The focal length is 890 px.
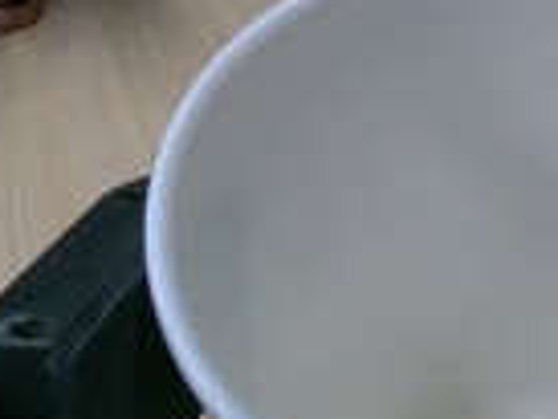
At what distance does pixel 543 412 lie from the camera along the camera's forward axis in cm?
12.9

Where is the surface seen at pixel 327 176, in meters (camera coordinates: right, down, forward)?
(0.005, -0.003, 0.094)

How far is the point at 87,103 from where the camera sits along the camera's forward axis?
44.0cm

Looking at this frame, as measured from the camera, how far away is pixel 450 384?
4.96 inches

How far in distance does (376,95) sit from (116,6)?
423 mm

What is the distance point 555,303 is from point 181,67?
34.8cm

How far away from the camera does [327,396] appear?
0.107 m

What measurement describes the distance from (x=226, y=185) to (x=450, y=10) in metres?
0.028

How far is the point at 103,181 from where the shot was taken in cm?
40.1

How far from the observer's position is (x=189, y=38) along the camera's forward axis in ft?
1.497

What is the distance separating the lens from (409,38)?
0.287 feet

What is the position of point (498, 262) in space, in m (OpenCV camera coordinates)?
(0.028, 0.007, 0.111)

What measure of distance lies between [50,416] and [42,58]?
0.429m

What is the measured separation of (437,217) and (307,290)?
0.061ft

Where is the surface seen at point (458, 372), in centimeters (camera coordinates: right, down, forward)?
(2.6, 2.3, 12.5)

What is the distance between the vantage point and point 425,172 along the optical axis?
3.87 inches

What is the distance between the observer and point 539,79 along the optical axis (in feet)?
0.295
